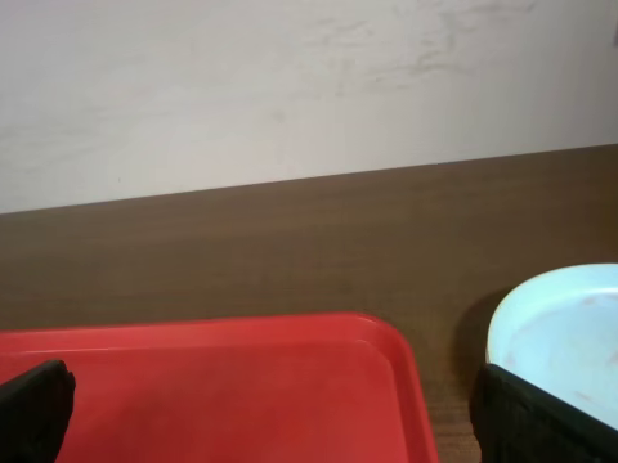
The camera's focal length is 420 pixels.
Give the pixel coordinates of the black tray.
I don't see any black tray in this image.
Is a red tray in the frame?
Yes.
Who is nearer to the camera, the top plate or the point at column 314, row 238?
The top plate is nearer.
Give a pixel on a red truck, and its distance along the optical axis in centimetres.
The camera can't see the red truck from here.
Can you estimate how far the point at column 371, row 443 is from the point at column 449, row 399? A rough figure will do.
I'd say 6 cm.
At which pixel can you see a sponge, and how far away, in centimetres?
I can't find the sponge in this picture.
